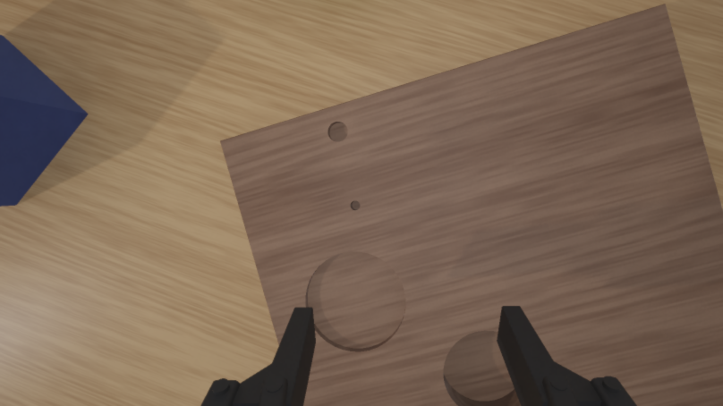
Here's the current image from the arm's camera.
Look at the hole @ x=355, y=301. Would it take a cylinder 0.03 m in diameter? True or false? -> True.
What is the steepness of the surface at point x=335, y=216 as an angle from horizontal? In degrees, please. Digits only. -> 0
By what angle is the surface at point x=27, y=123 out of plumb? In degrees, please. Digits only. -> 0
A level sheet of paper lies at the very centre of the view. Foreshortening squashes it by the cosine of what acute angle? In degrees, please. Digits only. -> 8
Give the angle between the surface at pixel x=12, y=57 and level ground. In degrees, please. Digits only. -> 90
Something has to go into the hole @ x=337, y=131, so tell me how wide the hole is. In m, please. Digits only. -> 0.01
